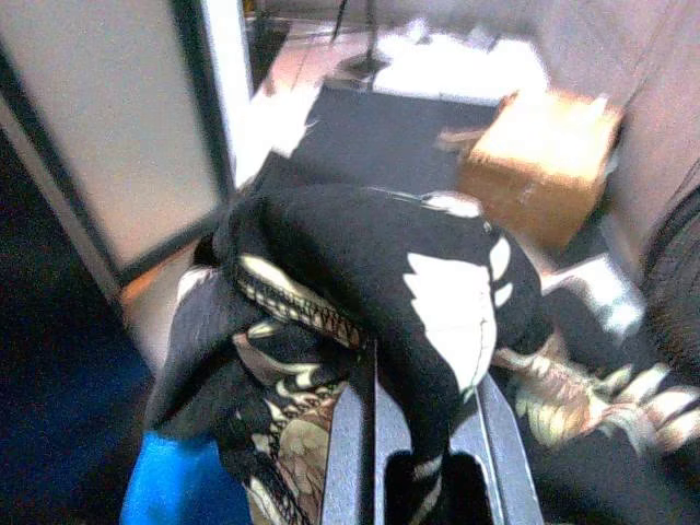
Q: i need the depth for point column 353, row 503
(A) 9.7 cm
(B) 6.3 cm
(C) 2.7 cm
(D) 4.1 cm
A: (B) 6.3 cm
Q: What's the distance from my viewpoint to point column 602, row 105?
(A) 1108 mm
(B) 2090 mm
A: (A) 1108 mm
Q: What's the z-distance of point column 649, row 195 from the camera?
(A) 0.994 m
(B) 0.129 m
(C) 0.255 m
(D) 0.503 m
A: (A) 0.994 m
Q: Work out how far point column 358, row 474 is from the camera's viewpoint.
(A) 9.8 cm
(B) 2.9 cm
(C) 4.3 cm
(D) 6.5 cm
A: (D) 6.5 cm
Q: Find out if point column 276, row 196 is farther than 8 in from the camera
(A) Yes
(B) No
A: (B) No
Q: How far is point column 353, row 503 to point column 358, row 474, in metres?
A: 0.004 m.
